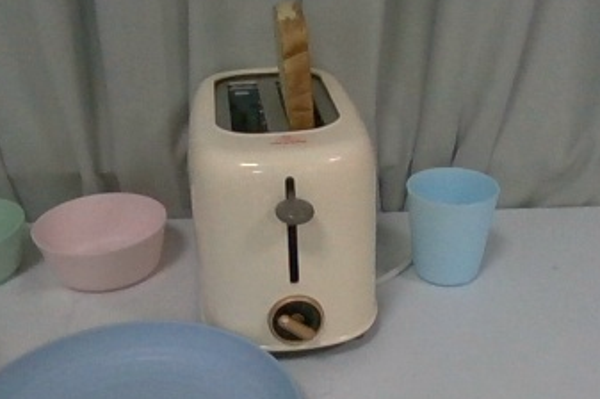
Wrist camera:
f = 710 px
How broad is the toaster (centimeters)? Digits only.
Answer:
12.7
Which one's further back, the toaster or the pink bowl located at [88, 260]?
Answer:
pink bowl
